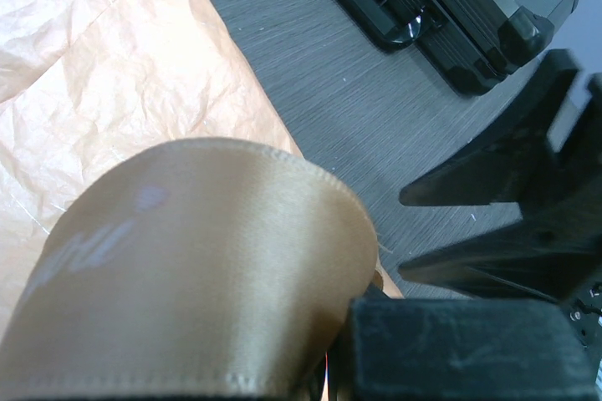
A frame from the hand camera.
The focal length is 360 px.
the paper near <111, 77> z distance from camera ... 7.2in
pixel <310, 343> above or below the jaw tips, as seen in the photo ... below
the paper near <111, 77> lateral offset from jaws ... 4.3in to the left
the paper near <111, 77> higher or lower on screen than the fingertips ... higher
